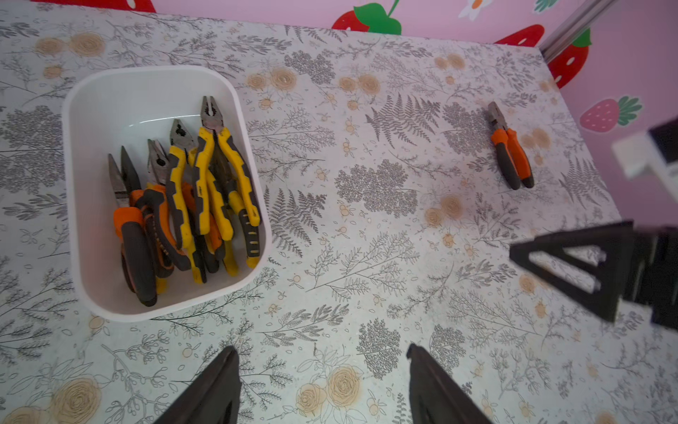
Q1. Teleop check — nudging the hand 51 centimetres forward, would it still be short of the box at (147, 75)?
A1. no

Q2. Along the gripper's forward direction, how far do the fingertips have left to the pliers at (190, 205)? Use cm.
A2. 16.6 centimetres

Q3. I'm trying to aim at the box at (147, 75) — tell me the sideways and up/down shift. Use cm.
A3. left by 20.1 centimetres, up by 10.3 centimetres

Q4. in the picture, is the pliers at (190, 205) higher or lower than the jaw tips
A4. higher

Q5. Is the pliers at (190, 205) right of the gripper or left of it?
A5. left

